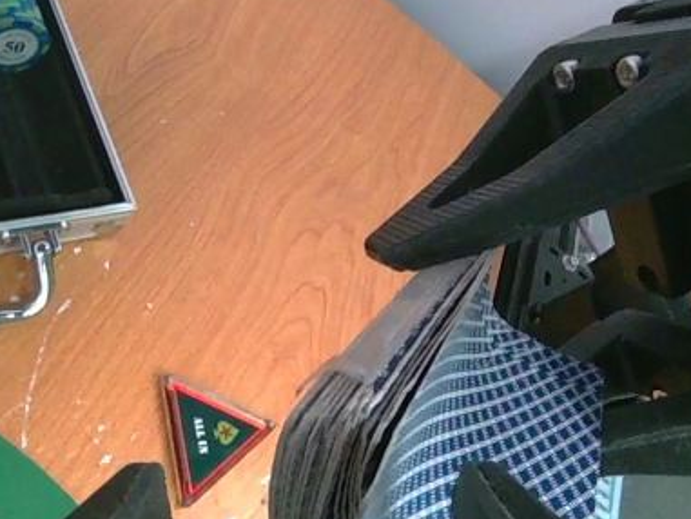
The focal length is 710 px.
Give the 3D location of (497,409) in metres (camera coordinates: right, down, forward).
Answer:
(0.028, 0.027, 0.132)

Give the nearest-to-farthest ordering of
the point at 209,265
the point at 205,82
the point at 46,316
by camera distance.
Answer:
the point at 46,316 < the point at 209,265 < the point at 205,82

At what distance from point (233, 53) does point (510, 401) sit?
43.7 cm

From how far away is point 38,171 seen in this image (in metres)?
0.37

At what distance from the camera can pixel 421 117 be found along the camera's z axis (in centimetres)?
62.1

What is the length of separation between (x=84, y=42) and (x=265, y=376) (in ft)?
0.79

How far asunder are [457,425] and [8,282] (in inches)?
11.65

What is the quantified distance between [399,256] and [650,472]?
0.234 feet

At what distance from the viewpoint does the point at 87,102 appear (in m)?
0.38

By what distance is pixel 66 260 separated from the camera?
0.37m

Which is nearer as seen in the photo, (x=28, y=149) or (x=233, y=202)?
(x=28, y=149)

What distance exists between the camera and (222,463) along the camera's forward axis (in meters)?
0.37

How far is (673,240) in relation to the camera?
0.18 meters

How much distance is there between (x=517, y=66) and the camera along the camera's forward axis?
74.9cm

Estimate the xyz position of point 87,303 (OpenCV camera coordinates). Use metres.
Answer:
(-0.136, 0.023, 0.367)

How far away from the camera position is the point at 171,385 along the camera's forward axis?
36.9 cm

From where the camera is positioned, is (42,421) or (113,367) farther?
(113,367)

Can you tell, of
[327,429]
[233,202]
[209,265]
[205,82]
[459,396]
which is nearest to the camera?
[327,429]

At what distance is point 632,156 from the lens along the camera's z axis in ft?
0.42

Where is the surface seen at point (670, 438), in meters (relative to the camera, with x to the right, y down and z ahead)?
(0.066, 0.037, 0.150)

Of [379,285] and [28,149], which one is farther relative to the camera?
[379,285]

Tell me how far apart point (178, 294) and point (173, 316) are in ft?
0.05

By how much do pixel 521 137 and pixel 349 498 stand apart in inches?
3.92
